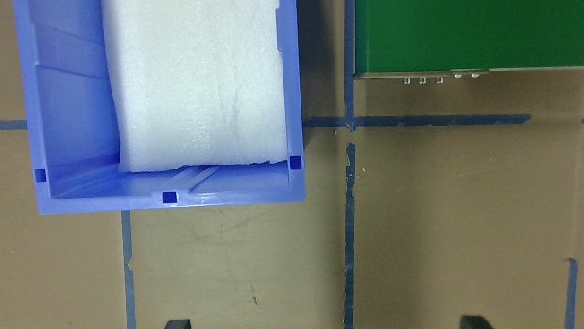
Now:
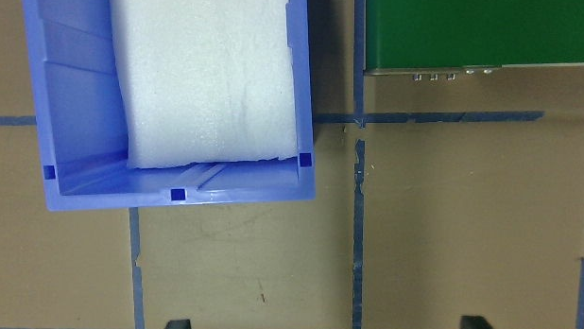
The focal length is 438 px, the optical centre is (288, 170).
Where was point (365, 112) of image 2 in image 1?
[355, 115]
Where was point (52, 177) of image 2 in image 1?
[43, 180]
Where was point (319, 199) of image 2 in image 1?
[311, 202]
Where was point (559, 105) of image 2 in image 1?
[546, 108]
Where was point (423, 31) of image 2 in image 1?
[412, 36]
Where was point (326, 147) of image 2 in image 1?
[317, 150]
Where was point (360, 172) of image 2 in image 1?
[351, 175]
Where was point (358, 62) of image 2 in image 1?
[348, 66]
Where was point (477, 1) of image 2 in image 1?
[464, 6]
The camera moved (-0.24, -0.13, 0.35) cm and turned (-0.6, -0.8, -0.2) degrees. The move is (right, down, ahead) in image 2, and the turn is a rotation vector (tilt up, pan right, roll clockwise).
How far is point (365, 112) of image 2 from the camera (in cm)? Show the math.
Same point in image 1: (355, 115)
Lens distortion: small
Corrected for the turn = (355, 115) rotated by (0.6, 0.8, 0.2) degrees = (362, 110)
Disparity in x = 362 - 365 = -3 px, too small to triangulate
Depth by eye ≈ 44.3 cm
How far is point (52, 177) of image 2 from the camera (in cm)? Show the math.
Same point in image 1: (43, 180)
Lens distortion: small
Corrected for the turn = (43, 180) rotated by (0.6, 0.8, 0.2) degrees = (51, 175)
Disparity in y = 175 - 177 = -2 px, too small to triangulate
Depth by eye ≈ 32.1 cm
